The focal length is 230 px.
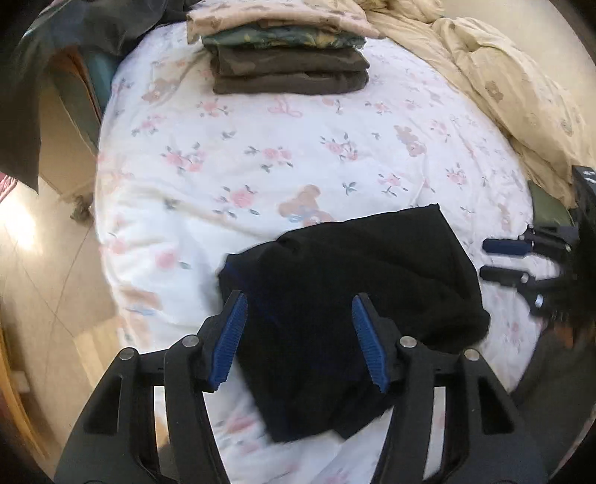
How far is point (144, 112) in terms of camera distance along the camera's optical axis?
237mm

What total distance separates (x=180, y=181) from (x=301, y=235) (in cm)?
14.0

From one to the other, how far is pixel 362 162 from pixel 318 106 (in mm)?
120

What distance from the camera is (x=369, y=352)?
0.08m

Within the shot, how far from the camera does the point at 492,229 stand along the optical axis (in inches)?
11.56

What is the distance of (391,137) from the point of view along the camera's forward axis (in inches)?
12.60

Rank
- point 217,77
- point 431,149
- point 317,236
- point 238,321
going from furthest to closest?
1. point 431,149
2. point 217,77
3. point 317,236
4. point 238,321

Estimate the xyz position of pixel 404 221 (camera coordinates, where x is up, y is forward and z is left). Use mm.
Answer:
(20, 234, -115)

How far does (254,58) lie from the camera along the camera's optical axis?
0.868 feet

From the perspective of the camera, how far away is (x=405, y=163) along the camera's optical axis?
30.2 centimetres

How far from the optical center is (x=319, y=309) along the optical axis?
0.554 ft

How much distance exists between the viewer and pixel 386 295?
0.19 metres

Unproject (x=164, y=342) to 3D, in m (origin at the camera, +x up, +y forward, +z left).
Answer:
(-0.084, 0.149, 0.109)

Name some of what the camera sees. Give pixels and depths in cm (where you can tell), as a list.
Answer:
- floor (44, 260)
- floral bed sheet (260, 148): 25.4 cm
- cream duvet (514, 93)

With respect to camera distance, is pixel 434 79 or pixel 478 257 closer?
pixel 478 257

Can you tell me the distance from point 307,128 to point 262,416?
328 mm

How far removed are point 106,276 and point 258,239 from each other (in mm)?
165

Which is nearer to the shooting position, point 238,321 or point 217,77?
point 238,321
